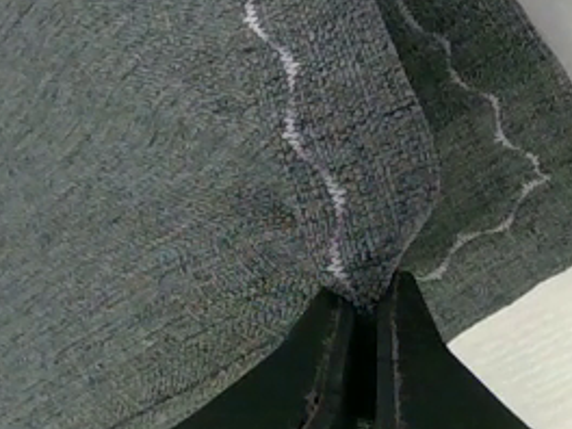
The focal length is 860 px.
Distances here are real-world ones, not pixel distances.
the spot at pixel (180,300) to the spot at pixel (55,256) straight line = 4.0 cm
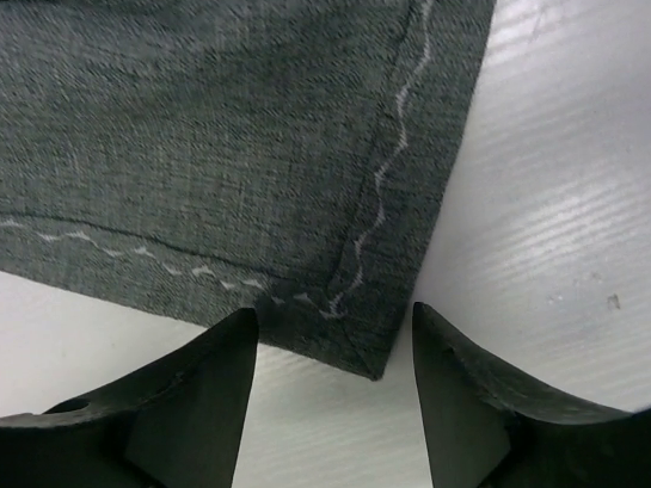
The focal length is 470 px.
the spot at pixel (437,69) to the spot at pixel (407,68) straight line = 0.8 cm
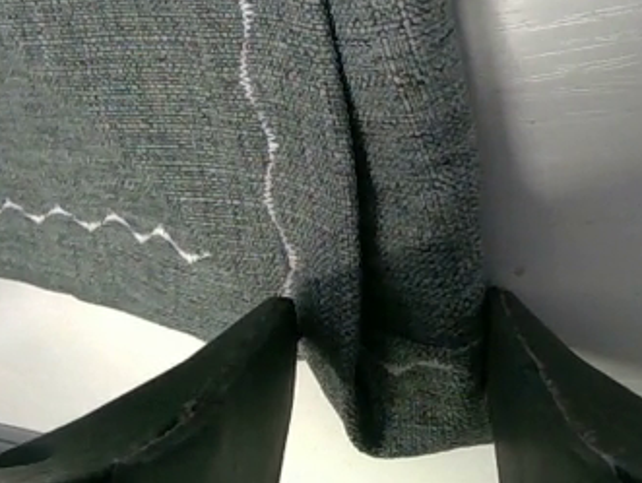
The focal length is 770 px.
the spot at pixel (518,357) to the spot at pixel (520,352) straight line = 0.1 cm
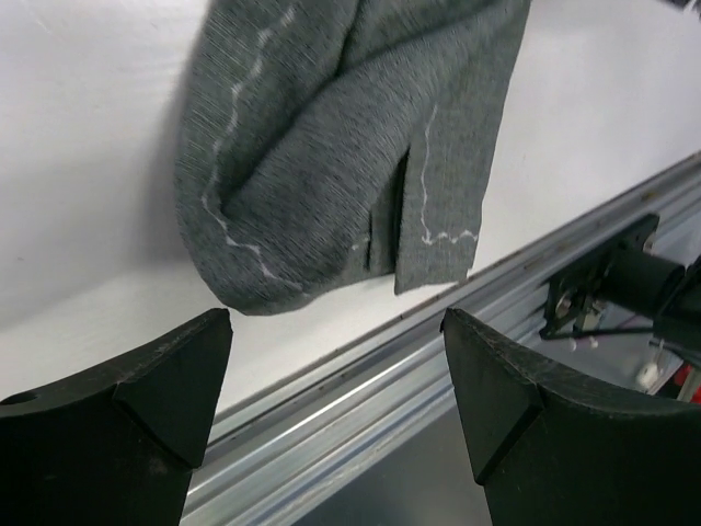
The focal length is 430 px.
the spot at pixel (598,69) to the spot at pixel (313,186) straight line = 26.9 cm
